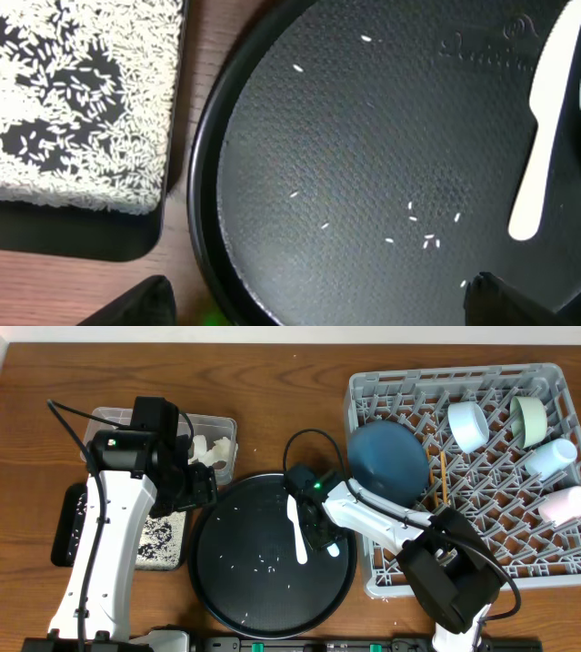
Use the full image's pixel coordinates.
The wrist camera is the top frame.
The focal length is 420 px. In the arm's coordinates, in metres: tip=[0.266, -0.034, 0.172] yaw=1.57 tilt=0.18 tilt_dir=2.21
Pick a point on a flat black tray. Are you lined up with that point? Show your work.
Flat black tray: pixel (36, 219)
Where the gripper would land: (278, 105)
Offset right in the image ≈ -0.153 m
Offset up in the image ≈ -0.067 m
Image right, in the arm's axes = (cos(yaw), sin(yaw)) = (cos(1.57), sin(1.57)) = (0.001, 1.000)
Image up, in the arm's axes = (-sin(yaw), cos(yaw)) = (-1.000, 0.001)
Move = offset right × image right + offset up × image up = -0.153 × (0.001, 1.000) + (-0.067) × (-1.000, 0.001) = (0.067, -0.153) m
New position = tip + move = (0.266, -0.034) + (0.067, -0.153) = (0.333, -0.187) m
Length of the move = √(0.067² + (-0.153)²) = 0.167 m
Lined up (within 0.02 m)? 0.167 ≥ 0.02, so no
